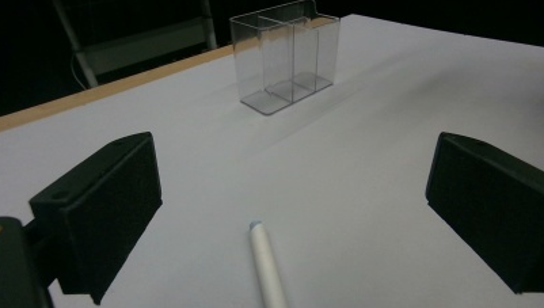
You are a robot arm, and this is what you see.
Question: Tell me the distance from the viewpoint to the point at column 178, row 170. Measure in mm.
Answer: around 292 millimeters

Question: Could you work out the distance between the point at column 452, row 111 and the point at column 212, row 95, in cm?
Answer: around 30.7 centimeters

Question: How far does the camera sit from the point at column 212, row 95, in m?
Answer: around 0.416 meters

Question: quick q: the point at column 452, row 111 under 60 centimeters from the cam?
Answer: yes

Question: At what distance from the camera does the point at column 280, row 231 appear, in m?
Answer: around 0.227 meters

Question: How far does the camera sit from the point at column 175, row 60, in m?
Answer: around 1.819 meters

